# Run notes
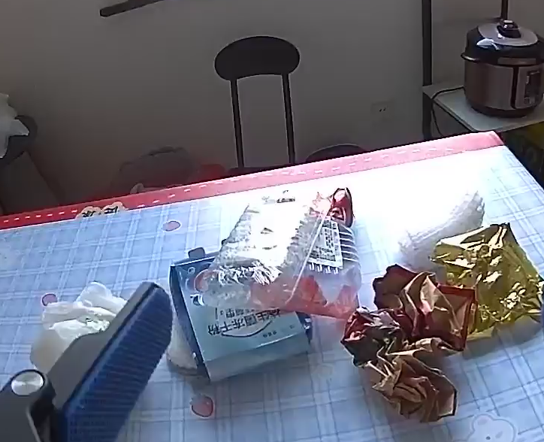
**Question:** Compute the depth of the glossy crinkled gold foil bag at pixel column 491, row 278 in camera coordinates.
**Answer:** 0.471 m

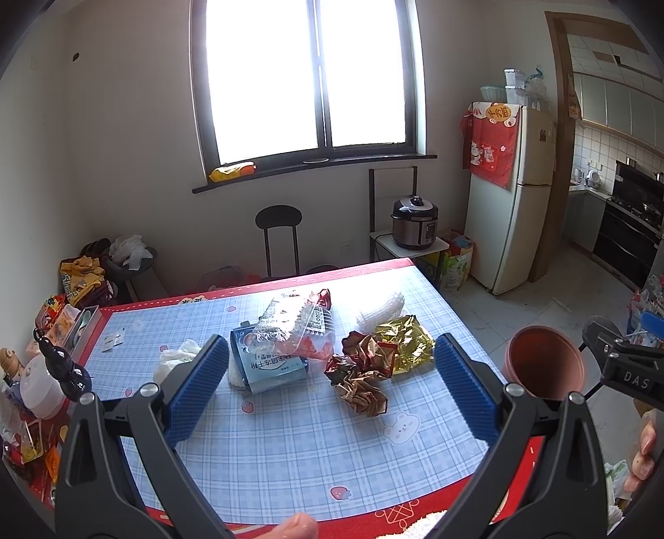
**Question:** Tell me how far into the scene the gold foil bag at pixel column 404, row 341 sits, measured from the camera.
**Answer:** 0.490 m

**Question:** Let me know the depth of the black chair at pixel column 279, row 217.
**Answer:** 1.273 m

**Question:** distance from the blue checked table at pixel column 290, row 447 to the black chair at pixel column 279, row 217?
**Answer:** 1.100 m

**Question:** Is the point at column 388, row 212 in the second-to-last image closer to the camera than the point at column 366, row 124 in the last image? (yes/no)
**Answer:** yes

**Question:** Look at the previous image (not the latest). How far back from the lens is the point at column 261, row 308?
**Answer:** 0.456 m

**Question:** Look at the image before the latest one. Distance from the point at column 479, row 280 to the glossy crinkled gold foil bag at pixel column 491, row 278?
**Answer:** 0.014 m

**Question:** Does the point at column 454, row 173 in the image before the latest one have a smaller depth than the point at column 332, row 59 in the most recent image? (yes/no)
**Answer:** yes

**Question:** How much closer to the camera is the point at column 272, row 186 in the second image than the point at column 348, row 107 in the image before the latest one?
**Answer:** 0.246 m

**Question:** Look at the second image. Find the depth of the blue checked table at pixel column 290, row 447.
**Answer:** 0.341 m

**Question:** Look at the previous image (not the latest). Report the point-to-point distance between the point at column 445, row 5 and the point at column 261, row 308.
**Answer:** 1.401 m

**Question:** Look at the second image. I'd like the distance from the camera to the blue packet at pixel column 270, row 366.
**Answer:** 0.446 m

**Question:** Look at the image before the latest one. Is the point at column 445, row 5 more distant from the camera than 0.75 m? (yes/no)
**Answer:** yes

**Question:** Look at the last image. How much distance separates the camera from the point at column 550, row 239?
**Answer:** 1.535 m

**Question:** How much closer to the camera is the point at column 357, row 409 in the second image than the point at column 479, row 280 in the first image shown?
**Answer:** 0.097 m

